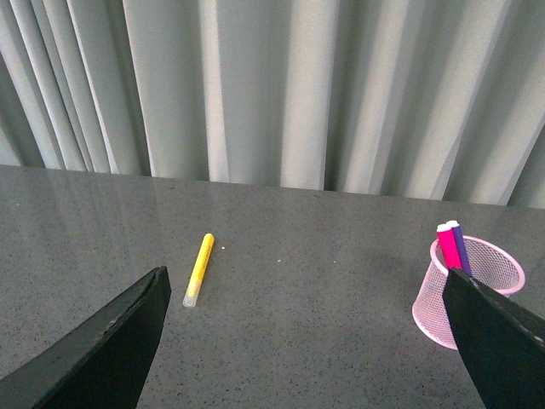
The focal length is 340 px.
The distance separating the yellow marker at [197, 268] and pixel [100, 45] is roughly 41.2 centimetres.
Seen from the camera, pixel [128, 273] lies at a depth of 45.7 centimetres.
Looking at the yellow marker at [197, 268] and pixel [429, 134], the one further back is pixel [429, 134].
